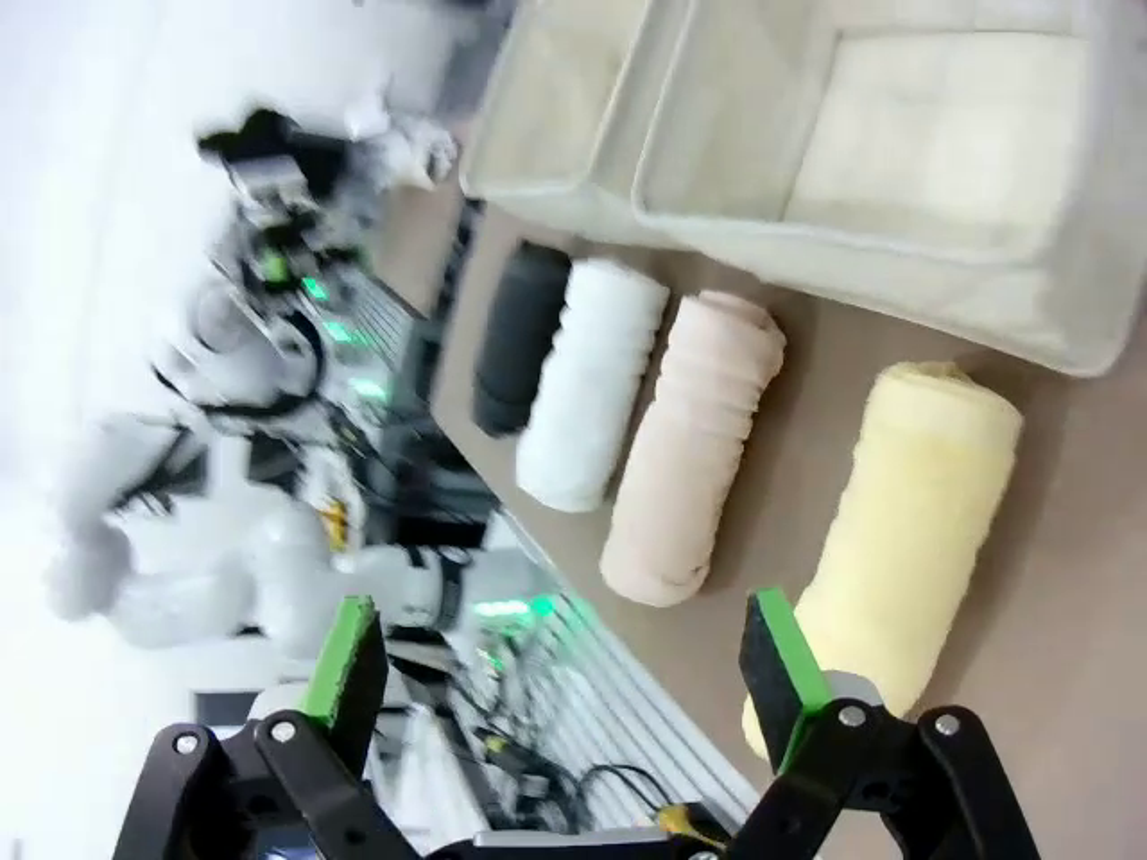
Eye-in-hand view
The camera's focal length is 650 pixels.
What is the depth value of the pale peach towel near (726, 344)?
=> 39.1cm
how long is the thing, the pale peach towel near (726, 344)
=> 21.2cm
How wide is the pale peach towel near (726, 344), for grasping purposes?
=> 6.8cm
